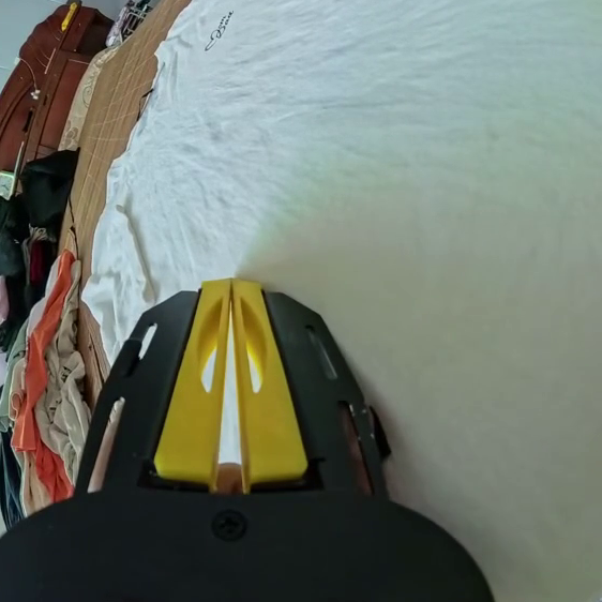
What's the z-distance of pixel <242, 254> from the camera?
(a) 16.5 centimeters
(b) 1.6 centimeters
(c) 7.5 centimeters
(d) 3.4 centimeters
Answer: a
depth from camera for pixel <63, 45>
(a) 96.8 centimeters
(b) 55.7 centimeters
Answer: a
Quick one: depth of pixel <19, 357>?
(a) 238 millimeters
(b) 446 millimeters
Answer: b
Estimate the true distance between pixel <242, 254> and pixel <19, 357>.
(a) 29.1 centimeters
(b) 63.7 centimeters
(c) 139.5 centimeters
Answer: b
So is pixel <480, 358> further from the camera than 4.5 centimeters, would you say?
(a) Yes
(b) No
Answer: a
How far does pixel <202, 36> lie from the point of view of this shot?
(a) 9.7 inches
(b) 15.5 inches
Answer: a
